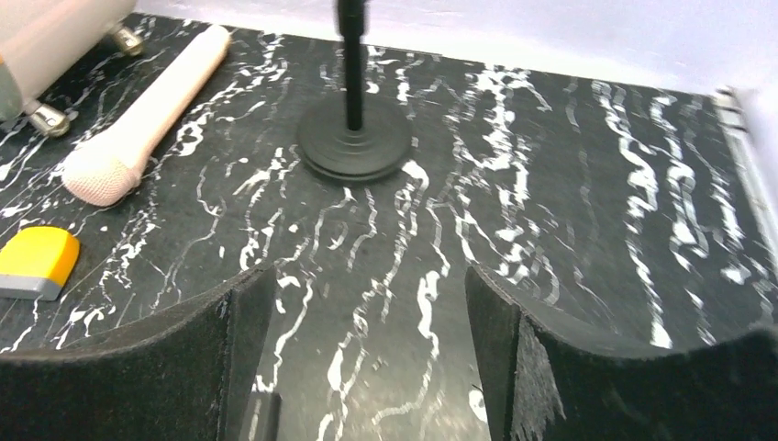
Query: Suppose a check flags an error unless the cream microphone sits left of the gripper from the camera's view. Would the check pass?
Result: Yes.
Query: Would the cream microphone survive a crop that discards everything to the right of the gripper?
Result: Yes.
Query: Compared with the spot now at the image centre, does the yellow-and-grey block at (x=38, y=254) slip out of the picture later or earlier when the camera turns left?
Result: Later.
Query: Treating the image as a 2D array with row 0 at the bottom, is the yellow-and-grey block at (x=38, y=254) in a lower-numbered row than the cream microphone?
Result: Yes.
